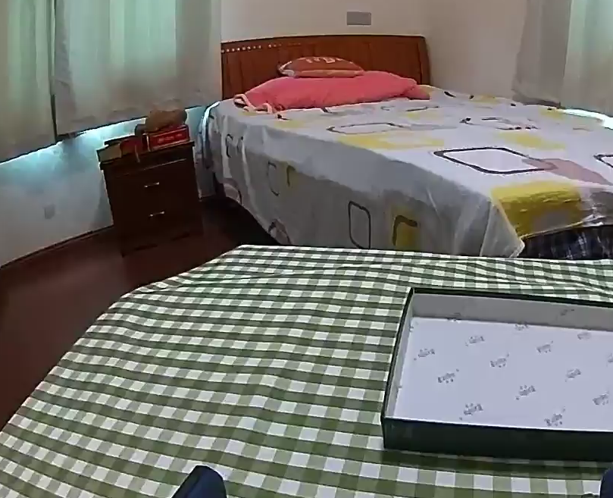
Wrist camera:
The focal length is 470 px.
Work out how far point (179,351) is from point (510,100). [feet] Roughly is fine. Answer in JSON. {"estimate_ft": 8}
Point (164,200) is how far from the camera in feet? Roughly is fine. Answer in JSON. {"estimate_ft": 7}
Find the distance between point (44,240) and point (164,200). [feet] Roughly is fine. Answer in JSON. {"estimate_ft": 3}
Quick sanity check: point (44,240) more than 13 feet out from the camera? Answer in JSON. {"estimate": false}
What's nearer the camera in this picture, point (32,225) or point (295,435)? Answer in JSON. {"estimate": "point (295,435)"}
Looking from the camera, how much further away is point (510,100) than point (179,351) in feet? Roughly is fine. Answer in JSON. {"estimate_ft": 6}
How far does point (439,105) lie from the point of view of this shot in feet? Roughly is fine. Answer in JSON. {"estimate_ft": 7}
